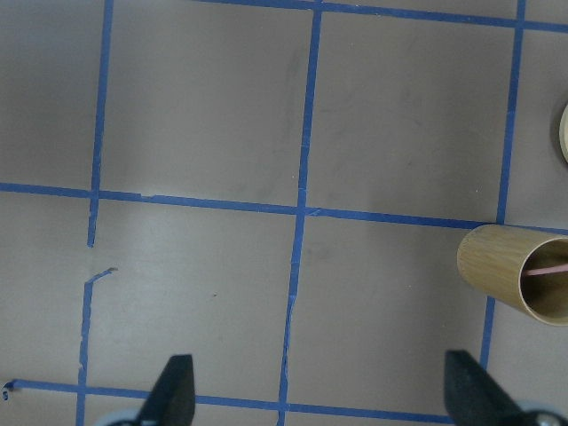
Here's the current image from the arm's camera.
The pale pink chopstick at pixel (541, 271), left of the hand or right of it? For the pale pink chopstick at pixel (541, 271), it's right.
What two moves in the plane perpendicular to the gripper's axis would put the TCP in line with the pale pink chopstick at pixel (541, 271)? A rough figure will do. To center the pale pink chopstick at pixel (541, 271) on the tool axis, the gripper moves 0.24 metres right and 0.03 metres down.
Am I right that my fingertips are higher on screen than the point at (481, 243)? No.
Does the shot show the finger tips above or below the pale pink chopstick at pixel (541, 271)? In the shot, the finger tips are below the pale pink chopstick at pixel (541, 271).
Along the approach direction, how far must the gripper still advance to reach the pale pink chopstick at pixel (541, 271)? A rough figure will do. Estimated 0.25 metres.
